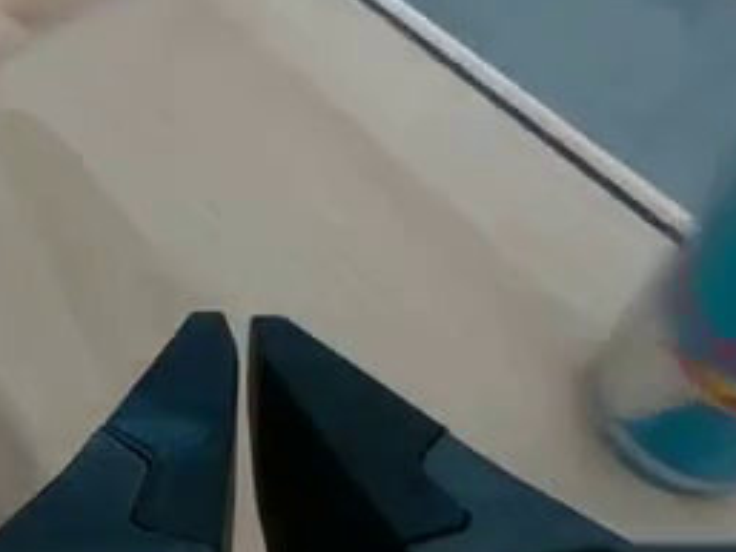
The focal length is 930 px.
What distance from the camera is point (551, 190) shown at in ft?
1.056

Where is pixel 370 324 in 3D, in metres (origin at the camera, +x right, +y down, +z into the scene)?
(0.000, 0.015, 0.295)

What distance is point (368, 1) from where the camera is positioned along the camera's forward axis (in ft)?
1.170

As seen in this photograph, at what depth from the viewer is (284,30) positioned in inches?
13.68

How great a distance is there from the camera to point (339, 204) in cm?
31.4

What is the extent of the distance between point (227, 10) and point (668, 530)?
22.8cm

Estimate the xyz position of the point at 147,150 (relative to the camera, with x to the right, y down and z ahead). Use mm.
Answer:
(-77, -44, 318)

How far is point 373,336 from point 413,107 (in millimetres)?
89

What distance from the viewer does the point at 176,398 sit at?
0.080 metres

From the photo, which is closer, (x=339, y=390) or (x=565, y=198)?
(x=339, y=390)

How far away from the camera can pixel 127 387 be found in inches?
10.95

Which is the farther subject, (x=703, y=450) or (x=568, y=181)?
(x=568, y=181)

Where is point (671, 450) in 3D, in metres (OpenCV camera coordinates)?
(0.073, 0.043, 0.255)

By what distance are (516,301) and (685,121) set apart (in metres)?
1.221

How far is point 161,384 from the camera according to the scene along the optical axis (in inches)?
3.25

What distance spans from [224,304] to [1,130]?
0.109m

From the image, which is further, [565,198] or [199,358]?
[565,198]

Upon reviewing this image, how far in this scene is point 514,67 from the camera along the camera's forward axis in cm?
146.6

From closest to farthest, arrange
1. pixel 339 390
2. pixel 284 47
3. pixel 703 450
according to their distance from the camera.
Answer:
pixel 339 390 → pixel 703 450 → pixel 284 47

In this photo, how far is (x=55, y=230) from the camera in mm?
300

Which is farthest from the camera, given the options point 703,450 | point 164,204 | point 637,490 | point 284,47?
point 284,47

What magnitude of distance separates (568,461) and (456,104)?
0.127 meters

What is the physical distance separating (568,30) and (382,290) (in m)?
1.297
